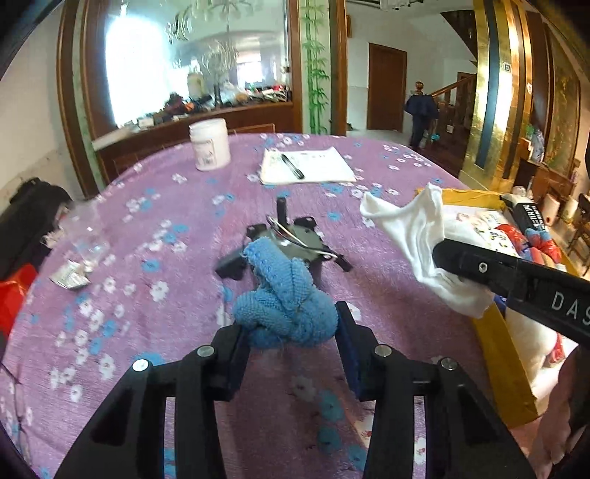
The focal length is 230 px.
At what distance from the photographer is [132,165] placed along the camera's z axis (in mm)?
997

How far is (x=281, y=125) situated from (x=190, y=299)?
1.106m

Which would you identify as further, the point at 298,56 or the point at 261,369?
the point at 298,56

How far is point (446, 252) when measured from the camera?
108 mm

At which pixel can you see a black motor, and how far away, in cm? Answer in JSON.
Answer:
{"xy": [295, 240], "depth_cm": 17.3}

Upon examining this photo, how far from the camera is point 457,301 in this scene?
102 millimetres

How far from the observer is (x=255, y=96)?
0.986 meters

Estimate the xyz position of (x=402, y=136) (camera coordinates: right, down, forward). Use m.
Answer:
(2.224, -2.315, 3.885)

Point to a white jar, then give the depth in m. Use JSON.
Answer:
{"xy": [209, 144], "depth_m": 0.426}

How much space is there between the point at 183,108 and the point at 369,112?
4280mm

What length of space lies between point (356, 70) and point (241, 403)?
5035 millimetres

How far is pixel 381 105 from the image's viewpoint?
386.7cm

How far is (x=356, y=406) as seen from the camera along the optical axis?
0.404ft

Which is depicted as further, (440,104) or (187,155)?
(440,104)

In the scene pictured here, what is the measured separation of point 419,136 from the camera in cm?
253.6

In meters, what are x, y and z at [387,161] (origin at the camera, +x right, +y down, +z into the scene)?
(0.225, -0.208, 0.485)

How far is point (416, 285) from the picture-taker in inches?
7.97

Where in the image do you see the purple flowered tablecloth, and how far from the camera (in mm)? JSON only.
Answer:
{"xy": [166, 236], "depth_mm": 277}

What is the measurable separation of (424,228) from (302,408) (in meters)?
0.139

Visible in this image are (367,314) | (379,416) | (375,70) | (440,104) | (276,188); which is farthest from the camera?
(375,70)

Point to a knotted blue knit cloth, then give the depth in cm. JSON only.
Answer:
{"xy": [284, 306], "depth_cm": 9.7}
